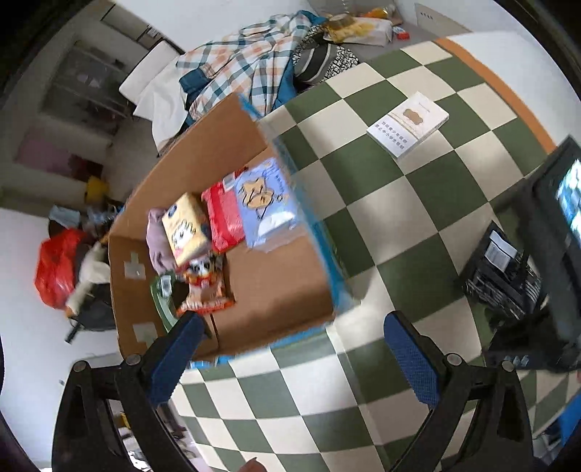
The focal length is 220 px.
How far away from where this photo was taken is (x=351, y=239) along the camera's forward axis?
239mm

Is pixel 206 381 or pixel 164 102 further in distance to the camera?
pixel 164 102

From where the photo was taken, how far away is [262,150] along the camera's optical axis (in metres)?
0.296

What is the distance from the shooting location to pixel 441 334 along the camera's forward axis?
18.4 centimetres

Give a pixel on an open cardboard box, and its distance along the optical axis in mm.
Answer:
(276, 287), 260 mm

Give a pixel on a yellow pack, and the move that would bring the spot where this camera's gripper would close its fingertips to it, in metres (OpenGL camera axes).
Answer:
[185, 231], offset (-0.149, 0.057, -0.153)

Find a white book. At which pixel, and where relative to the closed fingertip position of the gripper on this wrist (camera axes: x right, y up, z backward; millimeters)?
(408, 123), offset (139, 183, -80)

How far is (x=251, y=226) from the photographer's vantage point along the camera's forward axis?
0.240 m

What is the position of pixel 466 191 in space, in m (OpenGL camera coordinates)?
(0.195, 0.063, -0.188)

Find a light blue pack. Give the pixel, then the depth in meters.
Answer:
[267, 202], 0.240 meters

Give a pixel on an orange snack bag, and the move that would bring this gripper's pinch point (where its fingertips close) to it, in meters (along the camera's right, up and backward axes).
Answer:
(204, 287), offset (-0.111, -0.016, -0.133)

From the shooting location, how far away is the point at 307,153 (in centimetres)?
27.5

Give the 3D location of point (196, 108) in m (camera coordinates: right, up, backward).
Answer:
(-0.381, 0.549, -0.695)

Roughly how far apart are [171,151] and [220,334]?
25.7 centimetres

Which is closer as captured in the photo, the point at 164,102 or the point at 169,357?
the point at 169,357

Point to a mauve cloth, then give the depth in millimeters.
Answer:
(155, 240), 313 millimeters

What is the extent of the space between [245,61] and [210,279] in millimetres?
798

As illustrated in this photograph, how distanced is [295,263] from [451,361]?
203 millimetres

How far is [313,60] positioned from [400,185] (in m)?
0.710

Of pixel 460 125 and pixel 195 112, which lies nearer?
pixel 460 125

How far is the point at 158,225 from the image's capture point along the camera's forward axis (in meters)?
0.314

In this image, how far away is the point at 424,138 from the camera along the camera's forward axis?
0.687 feet

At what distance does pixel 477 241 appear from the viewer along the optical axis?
0.584 feet
